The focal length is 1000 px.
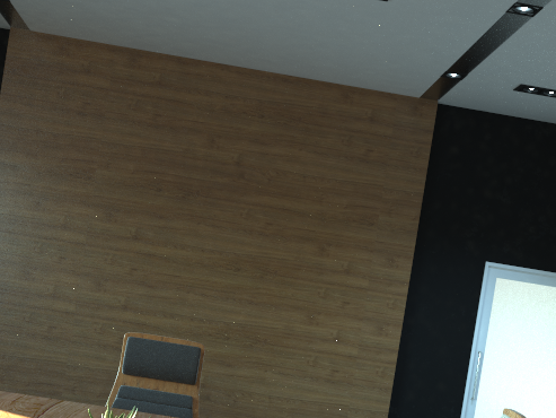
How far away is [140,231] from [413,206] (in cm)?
283

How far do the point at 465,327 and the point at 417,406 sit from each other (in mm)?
970

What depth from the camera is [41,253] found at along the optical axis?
400 inches

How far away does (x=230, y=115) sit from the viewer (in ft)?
34.1

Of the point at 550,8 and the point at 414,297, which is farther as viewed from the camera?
the point at 414,297

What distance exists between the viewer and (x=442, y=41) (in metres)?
8.42

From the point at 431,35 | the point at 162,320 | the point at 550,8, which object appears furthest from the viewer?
the point at 162,320

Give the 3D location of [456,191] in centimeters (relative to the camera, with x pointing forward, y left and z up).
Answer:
(1058, -187, 18)

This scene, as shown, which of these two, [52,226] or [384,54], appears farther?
[52,226]

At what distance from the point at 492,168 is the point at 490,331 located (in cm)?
171

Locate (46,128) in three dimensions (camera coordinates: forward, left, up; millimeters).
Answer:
(10275, 2345, 808)

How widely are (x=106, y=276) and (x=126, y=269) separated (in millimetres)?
217

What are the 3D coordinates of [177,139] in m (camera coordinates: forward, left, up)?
(10.35, 1.03, 0.70)

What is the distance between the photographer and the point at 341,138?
1046 cm

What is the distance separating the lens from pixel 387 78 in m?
9.95

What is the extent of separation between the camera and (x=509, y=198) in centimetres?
1061

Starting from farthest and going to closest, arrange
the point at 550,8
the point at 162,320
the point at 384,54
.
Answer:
the point at 162,320
the point at 384,54
the point at 550,8

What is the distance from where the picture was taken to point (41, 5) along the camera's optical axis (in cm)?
931

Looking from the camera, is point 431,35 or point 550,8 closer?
point 550,8

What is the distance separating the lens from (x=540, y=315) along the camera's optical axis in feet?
34.6

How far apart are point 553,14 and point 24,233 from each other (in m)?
5.59

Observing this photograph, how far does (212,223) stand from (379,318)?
1.98 metres

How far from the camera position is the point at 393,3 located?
25.2 feet
